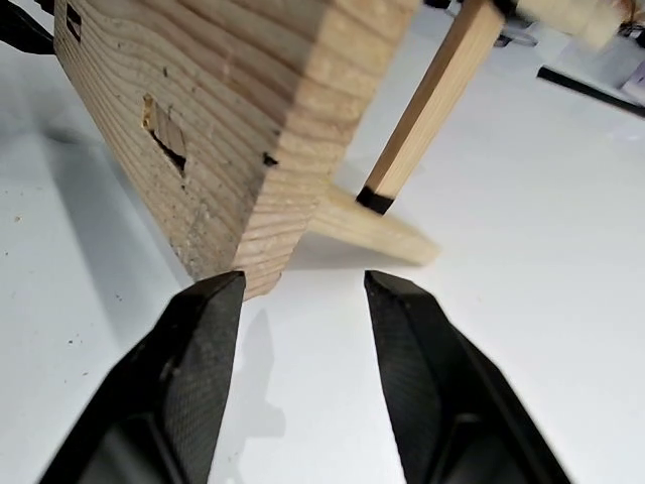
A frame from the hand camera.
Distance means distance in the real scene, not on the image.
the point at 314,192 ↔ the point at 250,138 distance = 2.8 cm.
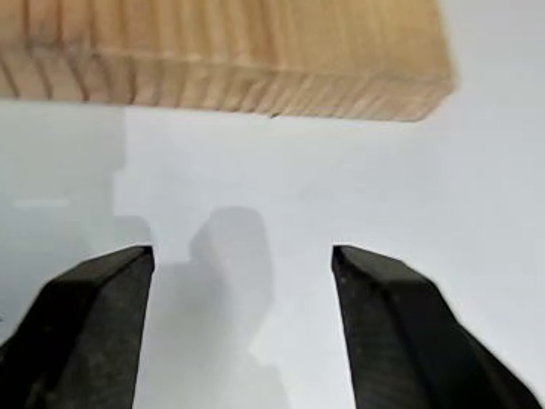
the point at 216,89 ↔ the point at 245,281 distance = 6.1 cm.
